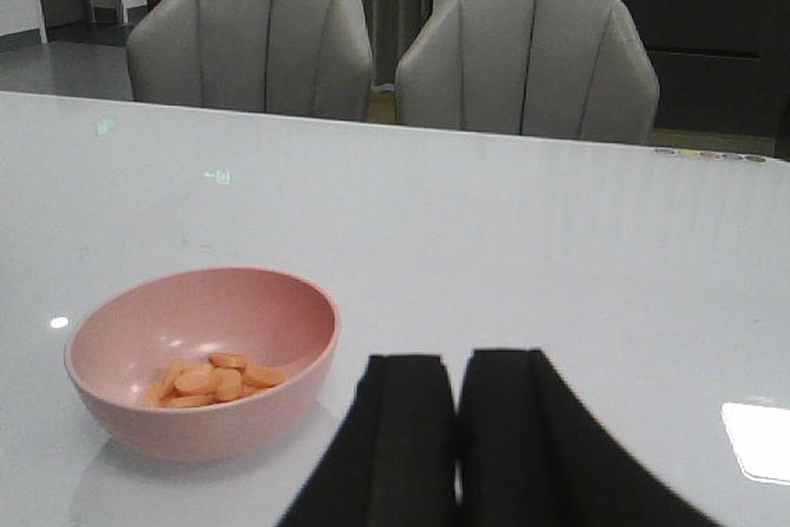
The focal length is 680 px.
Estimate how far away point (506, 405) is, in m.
0.102
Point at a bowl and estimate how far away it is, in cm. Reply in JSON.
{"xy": [270, 316], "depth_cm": 42.0}
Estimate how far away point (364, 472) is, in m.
0.083
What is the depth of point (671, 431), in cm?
39.3
